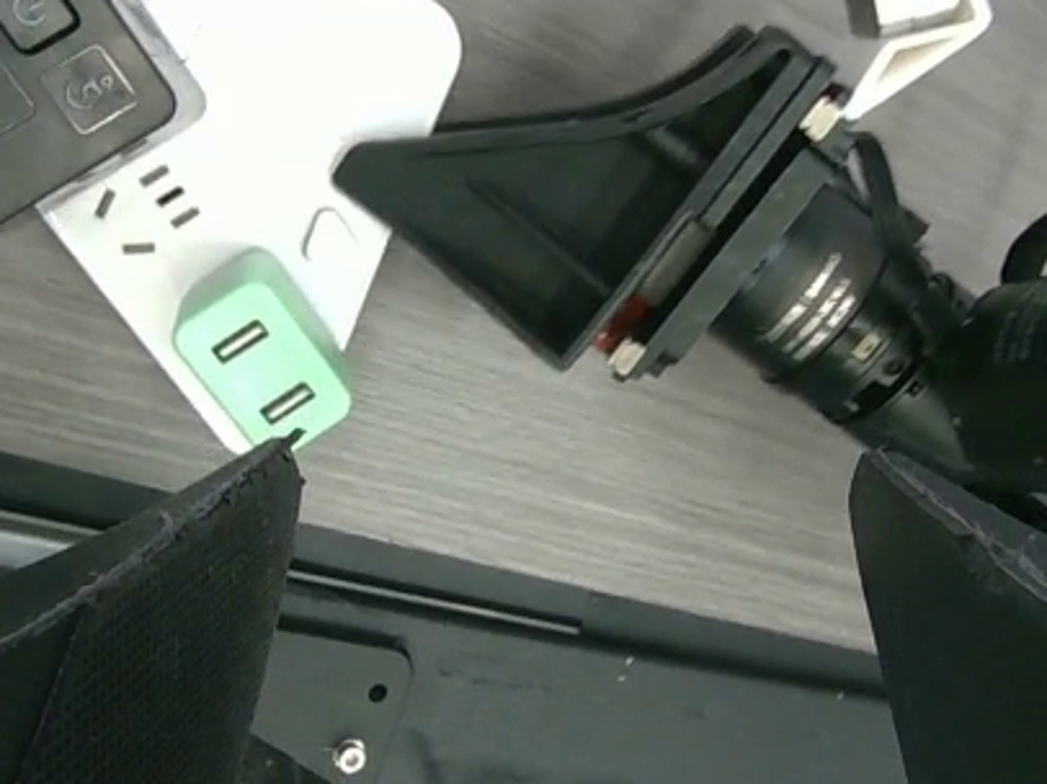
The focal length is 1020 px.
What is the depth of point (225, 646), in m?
0.118
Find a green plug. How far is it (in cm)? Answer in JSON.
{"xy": [256, 344], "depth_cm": 23.9}
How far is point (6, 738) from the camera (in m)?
0.072
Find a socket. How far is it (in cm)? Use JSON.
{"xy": [308, 68], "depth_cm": 27.3}
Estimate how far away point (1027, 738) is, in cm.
9.3
